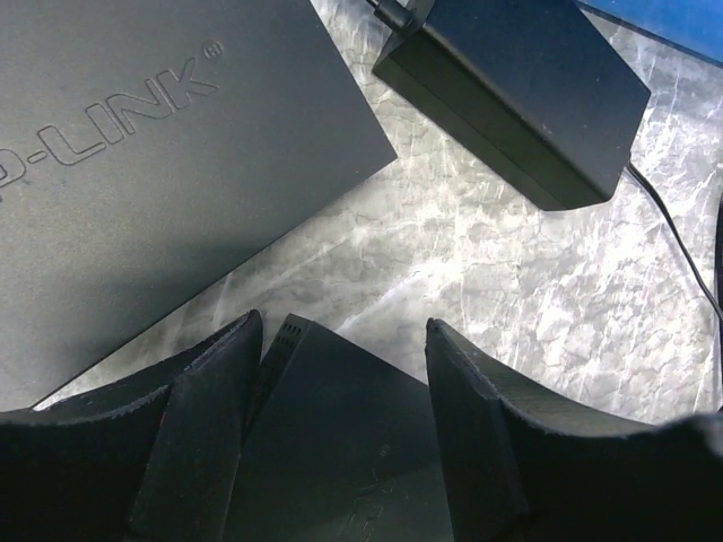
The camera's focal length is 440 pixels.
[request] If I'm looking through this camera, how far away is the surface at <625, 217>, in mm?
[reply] 237
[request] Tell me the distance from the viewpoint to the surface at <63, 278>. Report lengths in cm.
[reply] 10.9
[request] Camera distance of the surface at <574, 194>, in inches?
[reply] 7.2
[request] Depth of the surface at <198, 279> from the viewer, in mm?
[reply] 123
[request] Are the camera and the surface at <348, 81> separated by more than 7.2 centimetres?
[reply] yes
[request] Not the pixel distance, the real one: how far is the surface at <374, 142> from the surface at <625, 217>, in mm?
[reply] 167
